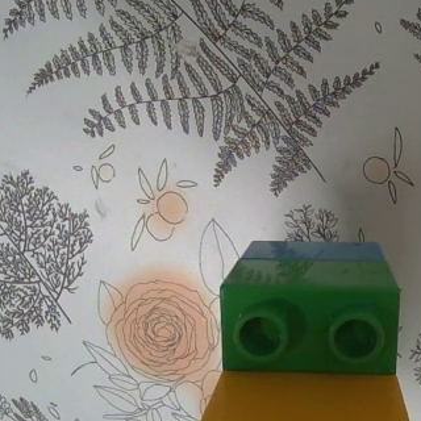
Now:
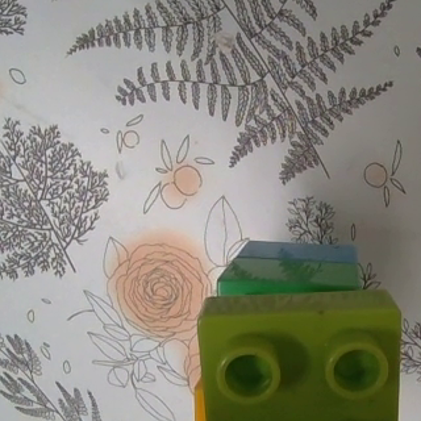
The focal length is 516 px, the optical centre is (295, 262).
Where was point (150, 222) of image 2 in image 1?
[140, 259]
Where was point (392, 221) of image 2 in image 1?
[404, 219]
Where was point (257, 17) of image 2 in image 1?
[218, 18]
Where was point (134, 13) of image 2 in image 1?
[89, 37]
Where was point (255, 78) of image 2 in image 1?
[227, 84]
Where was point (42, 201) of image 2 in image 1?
[26, 253]
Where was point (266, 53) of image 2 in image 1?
[234, 55]
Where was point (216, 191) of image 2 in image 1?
[204, 215]
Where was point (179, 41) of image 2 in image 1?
[140, 59]
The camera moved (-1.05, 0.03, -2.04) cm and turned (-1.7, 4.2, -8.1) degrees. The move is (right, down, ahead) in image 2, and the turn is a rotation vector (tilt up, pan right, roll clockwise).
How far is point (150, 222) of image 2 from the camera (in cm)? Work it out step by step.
In image 1: (140, 259)
Lens distortion: small
With the camera's turn undone = (140, 259) rotated by (1.7, -4.2, 8.1) degrees = (101, 218)
Parallax in x = 101 - 150 = -49 px
Pixels from centre = 101 - 295 = -194 px
Depth = (focal length * move right - pixels from centre * move ahead) / parallax = (516 * (-1.05) - (-194) * (-2.04)) / (-49) = (-541.8 - 395.76) / (-49) = -937.56 / (-49) = 19.1 cm
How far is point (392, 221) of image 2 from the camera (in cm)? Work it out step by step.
In image 1: (404, 219)
Lens distortion: small
With the camera's turn undone = (404, 219) rotated by (1.7, -4.2, 8.1) degrees = (371, 217)
Parallax in x = 371 - 392 = -21 px
Pixels from centre = 371 - 295 = 76 px
Depth = (focal length * move right - pixels from centre * move ahead) / parallax = (516 * (-1.05) - 76 * (-2.04)) / (-21) = (-541.8 - (-155.04)) / (-21) = -386.76 / (-21) = 18.4 cm
